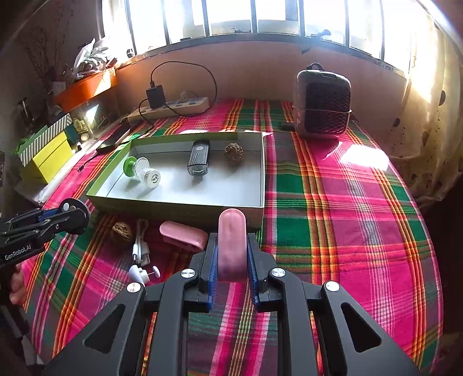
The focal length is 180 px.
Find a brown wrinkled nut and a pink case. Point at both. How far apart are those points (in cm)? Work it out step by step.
Brown wrinkled nut: at (233, 151), depth ~ 24.3 cm
Pink case: at (192, 239), depth ~ 16.0 cm
Difference in the image plane ~ 10.9 cm
Depth difference = 24.3 - 16.0 = 8.3 cm
Straight-line distance = sqrt(difference in the image plane**2 + depth difference**2) = sqrt(10.9**2 + 8.3**2) = 13.7 cm
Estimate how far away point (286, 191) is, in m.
0.221
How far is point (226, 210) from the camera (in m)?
0.118
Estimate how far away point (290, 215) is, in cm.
19.4
